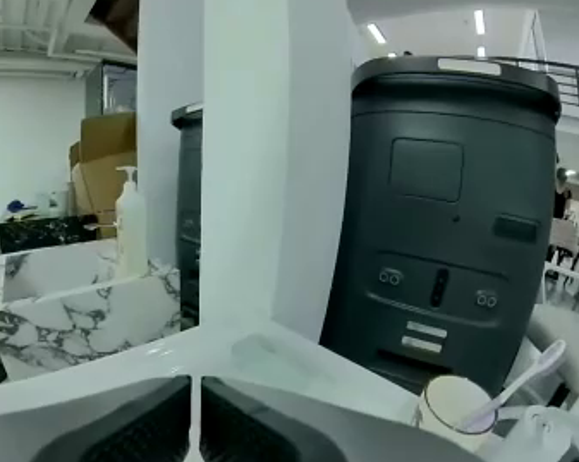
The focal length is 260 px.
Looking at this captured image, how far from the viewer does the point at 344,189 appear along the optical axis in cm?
59.9

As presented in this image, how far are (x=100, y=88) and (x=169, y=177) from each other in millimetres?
1246

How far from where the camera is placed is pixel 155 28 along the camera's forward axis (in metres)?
1.00

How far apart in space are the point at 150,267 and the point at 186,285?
492 mm

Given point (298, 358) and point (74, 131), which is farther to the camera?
point (74, 131)

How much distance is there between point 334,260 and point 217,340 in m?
0.35

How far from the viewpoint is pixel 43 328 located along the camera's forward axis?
0.34 m

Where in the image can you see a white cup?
(456, 406)

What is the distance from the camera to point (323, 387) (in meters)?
0.32

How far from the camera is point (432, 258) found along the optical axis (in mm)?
595

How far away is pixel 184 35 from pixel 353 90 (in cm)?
100.9

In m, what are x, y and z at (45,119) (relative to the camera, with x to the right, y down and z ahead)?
(-3.025, -1.611, 2.274)

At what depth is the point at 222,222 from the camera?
19.43 inches

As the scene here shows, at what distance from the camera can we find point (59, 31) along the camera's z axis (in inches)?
62.66

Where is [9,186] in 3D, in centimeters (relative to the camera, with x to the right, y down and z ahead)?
(-336.5, -67.7, 197.6)

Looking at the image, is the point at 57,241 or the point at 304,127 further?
the point at 57,241

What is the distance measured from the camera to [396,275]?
0.63 meters

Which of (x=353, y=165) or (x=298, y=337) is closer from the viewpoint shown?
(x=298, y=337)
